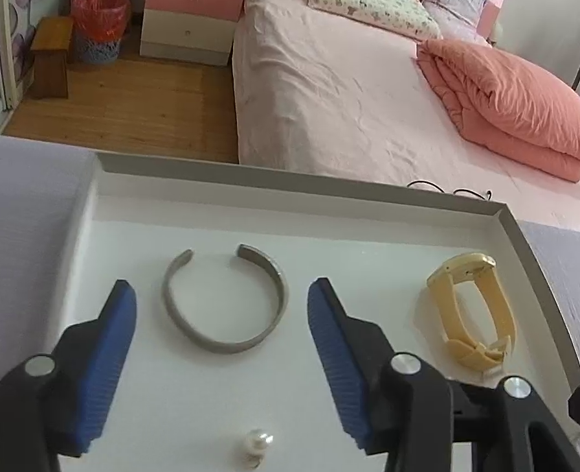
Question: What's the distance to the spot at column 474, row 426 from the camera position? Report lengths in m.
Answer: 0.08 m

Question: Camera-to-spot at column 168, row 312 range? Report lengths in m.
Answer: 0.19 m

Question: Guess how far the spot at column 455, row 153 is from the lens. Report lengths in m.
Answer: 1.06 m

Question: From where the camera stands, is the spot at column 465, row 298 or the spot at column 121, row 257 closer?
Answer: The spot at column 121, row 257

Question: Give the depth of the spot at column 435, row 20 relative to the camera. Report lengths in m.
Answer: 1.68 m

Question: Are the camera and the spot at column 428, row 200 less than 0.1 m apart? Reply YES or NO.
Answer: NO

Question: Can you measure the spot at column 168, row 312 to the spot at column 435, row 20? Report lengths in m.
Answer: 2.01 m

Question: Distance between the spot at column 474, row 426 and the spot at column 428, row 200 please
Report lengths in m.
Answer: 0.24 m

